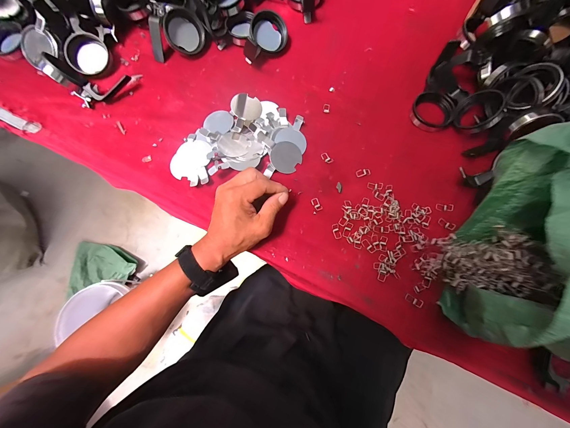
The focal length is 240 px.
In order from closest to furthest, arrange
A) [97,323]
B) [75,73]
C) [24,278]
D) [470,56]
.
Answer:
[97,323]
[470,56]
[75,73]
[24,278]

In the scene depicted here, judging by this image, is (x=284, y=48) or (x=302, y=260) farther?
(x=284, y=48)

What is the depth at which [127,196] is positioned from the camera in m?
1.198

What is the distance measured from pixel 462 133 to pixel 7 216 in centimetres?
160.8

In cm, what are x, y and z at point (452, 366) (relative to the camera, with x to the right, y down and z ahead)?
(75.1, 68.3, 107.5)

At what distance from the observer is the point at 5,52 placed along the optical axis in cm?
47.0

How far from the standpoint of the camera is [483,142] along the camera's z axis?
422 mm

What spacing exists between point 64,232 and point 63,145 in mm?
1027

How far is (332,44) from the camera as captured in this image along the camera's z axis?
487mm

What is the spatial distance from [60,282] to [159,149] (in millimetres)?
1240

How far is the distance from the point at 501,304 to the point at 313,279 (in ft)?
0.723

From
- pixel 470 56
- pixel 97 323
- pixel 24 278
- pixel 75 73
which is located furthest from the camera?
pixel 24 278

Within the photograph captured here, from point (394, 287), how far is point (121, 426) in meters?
0.371

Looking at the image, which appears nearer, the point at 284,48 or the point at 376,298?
the point at 376,298

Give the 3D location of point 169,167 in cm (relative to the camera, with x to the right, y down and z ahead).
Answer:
(-20.4, -8.1, 42.5)

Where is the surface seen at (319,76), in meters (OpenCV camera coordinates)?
(0.068, -0.268, 0.469)

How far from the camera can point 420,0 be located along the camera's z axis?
512mm

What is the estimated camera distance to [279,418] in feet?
1.003

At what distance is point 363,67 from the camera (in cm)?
47.3

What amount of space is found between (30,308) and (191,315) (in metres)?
1.131

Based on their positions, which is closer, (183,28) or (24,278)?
(183,28)

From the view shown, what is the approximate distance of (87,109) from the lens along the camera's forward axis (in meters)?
0.464

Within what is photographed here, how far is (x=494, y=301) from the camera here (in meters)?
0.248
